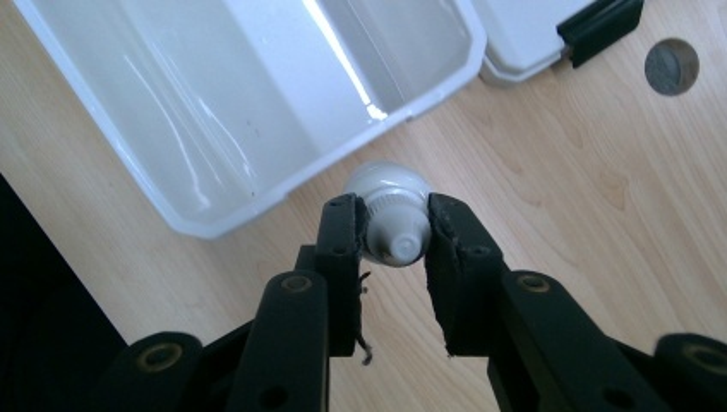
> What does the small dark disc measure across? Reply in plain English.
5 cm, roughly.
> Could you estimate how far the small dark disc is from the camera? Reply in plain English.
Somewhere near 32 cm.
